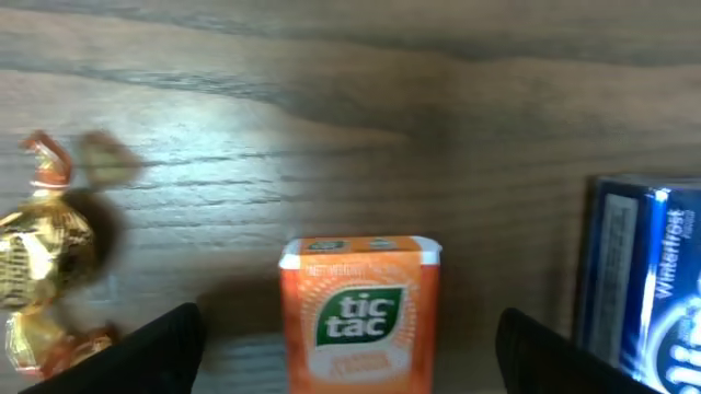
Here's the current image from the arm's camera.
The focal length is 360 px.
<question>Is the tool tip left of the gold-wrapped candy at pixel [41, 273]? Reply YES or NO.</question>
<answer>NO</answer>
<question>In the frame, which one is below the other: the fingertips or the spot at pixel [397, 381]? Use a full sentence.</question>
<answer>The spot at pixel [397, 381] appears below the fingertips in the frame.</answer>
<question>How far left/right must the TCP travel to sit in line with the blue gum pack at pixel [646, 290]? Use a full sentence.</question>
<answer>In the left-right direction, the blue gum pack at pixel [646, 290] is displaced from the claw by 0.072 m right.</answer>
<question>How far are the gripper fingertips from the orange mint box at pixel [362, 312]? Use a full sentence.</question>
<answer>The distance from the fingertips to the orange mint box at pixel [362, 312] is 0.015 m.</answer>
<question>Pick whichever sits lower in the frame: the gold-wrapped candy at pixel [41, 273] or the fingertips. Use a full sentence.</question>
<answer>In the frame, the fingertips appear lower than the gold-wrapped candy at pixel [41, 273].</answer>
